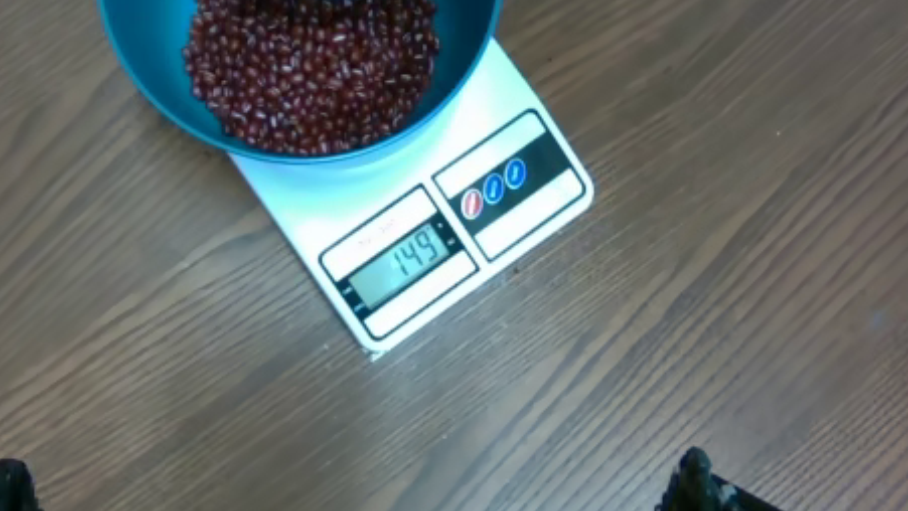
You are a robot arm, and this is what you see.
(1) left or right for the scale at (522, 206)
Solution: Right.
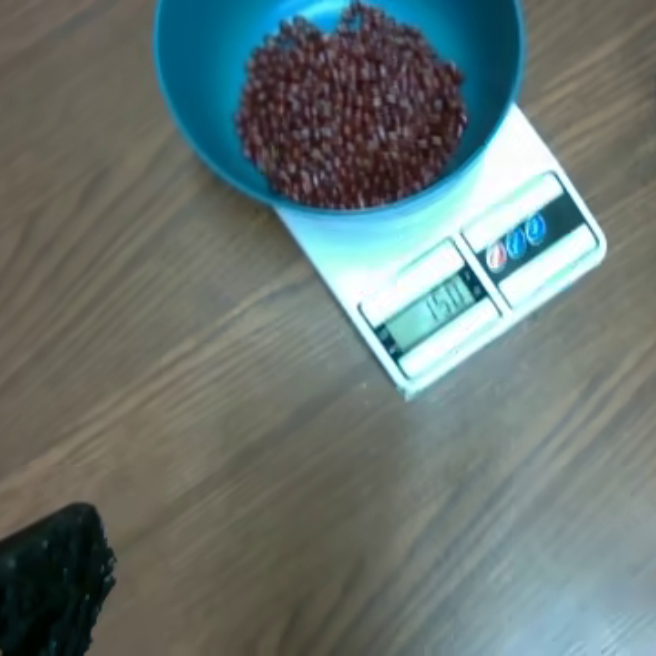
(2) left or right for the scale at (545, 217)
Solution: Right.
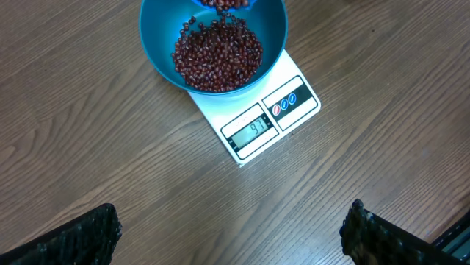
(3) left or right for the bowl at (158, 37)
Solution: Left.
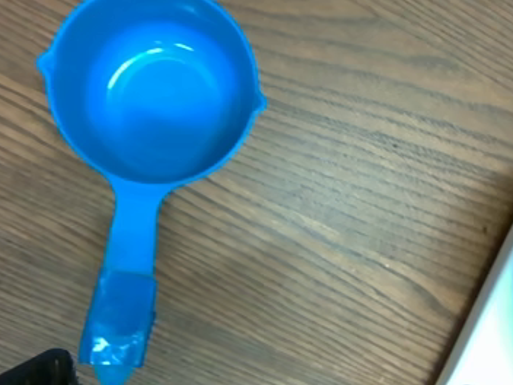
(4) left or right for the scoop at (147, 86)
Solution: Left.
